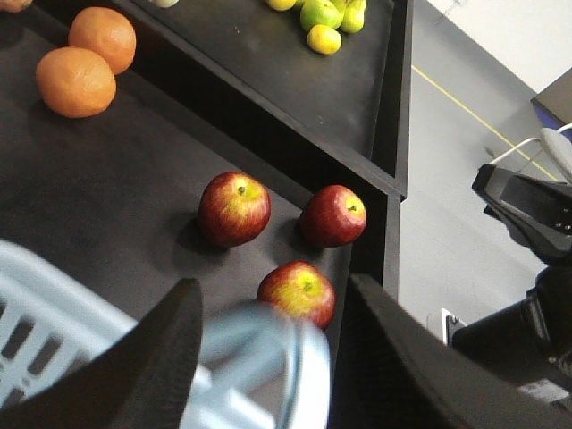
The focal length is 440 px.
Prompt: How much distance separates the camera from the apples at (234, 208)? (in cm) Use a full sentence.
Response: The estimated depth of the apples at (234, 208) from the camera is 44.6 centimeters.

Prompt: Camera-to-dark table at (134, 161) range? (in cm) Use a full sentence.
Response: The camera is separated from the dark table at (134, 161) by 51.3 centimeters.

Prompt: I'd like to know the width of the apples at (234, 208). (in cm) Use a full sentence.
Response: The width across the apples at (234, 208) works out to 7.3 centimeters.

